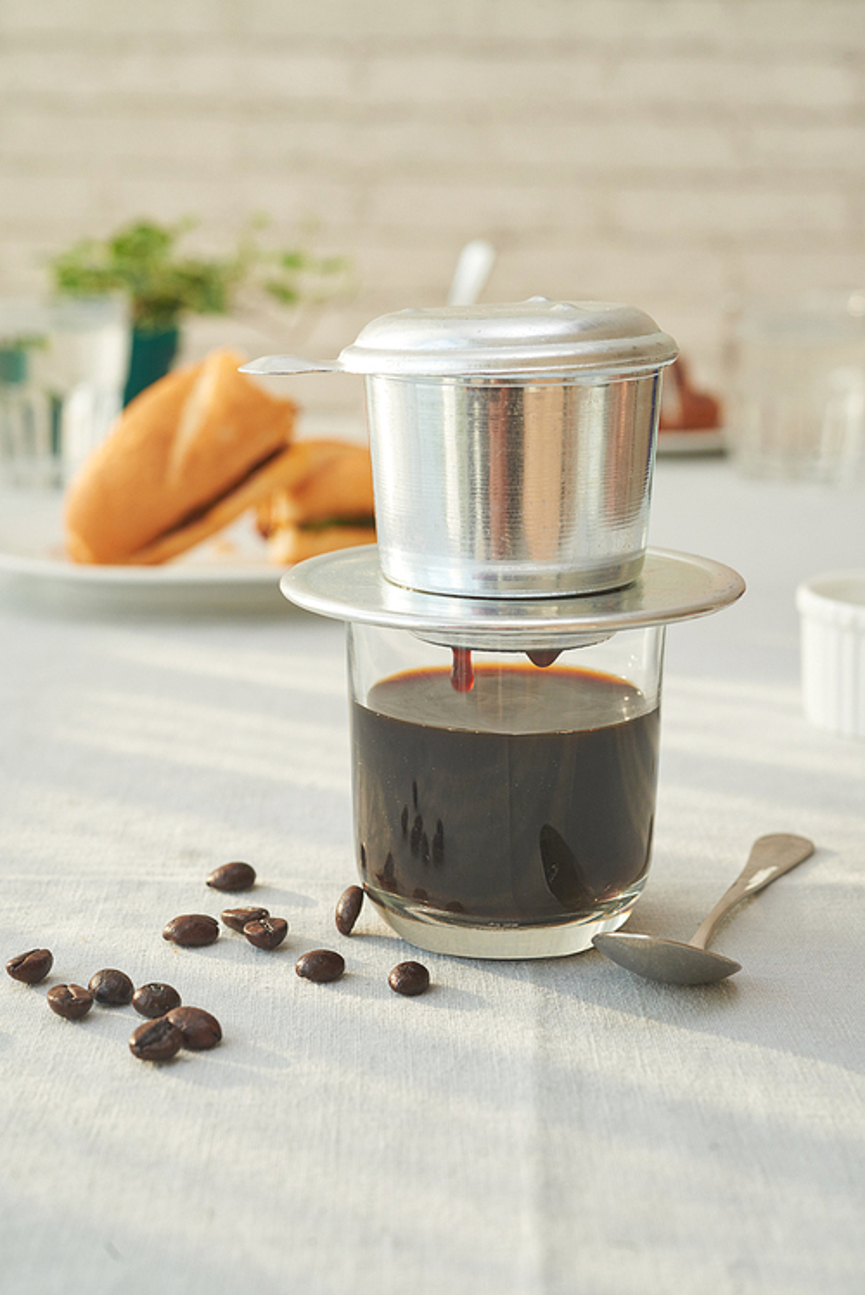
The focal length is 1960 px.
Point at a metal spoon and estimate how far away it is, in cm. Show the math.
Pixel: (694, 950)
Edges: (637, 974), (808, 841)
Apparent size = √((808 − 637)² + (974 − 841)²) = 217 px
Actual size ≈ 4.6 cm
Depth = focal length × actual size ÷ apparent size = 1960 × 4.6 ÷ 217 = 41.5 cm
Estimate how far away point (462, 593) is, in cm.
40.6
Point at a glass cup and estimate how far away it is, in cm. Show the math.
Pixel: (504, 787)
Edges: (497, 652), (511, 956)
Apparent size = √((511 − 497)² + (956 − 652)²) = 304 px
Actual size ≈ 6.6 cm
Depth = focal length × actual size ÷ apparent size = 1960 × 6.6 ÷ 304 = 42.6 cm
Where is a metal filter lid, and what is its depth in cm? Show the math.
Pixel: (500, 343)
Edges: (244, 367), (666, 336)
Apparent size = √((666 − 244)² + (367 − 336)²) = 423 px
Actual size ≈ 8.5 cm
Depth = focal length × actual size ÷ apparent size = 1960 × 8.5 ÷ 423 = 39.4 cm
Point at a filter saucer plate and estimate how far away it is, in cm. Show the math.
Pixel: (512, 618)
Edges: (284, 593), (734, 600)
Apparent size = √((734 − 284)² + (600 − 593)²) = 450 px
Actual size ≈ 9.2 cm
Depth = focal length × actual size ÷ apparent size = 1960 × 9.2 ÷ 450 = 40.1 cm
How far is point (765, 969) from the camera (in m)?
0.434
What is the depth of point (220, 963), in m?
0.435
